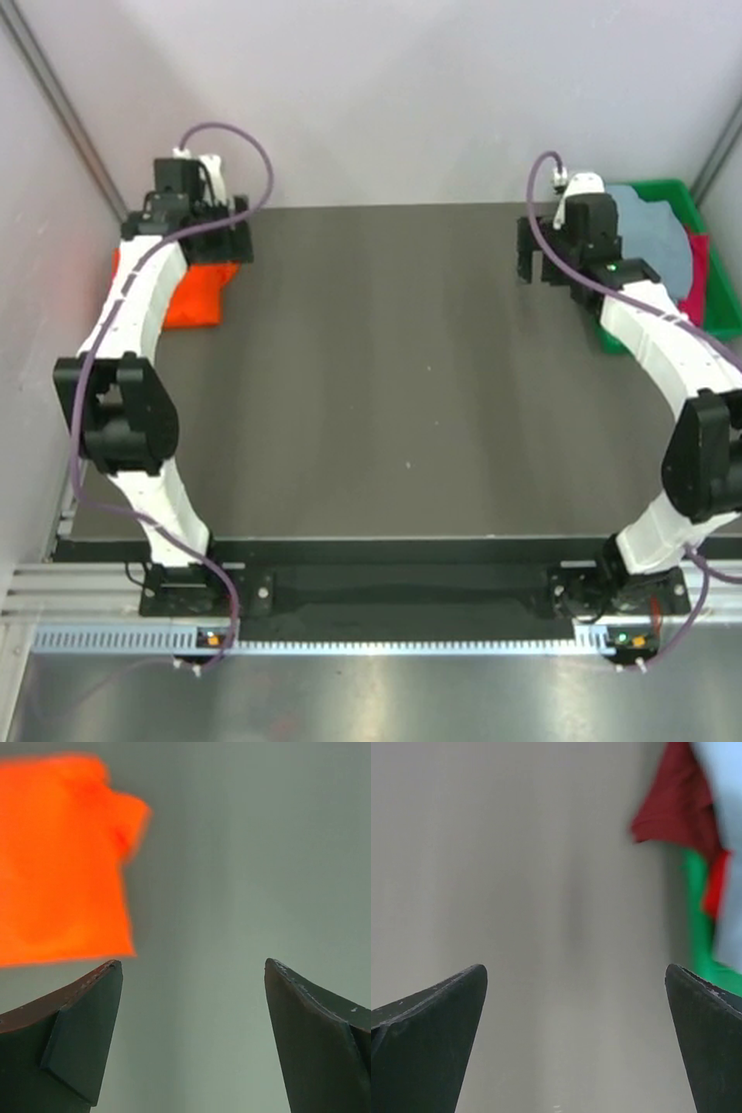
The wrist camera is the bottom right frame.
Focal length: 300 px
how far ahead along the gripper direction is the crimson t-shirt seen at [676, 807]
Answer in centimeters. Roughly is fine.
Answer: That'd be 18cm.
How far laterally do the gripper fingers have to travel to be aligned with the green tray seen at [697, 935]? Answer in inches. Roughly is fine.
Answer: Approximately 4in to the right.
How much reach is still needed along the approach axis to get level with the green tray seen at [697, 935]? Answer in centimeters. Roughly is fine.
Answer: Roughly 9cm.
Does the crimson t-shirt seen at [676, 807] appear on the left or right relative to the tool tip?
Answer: That's right.
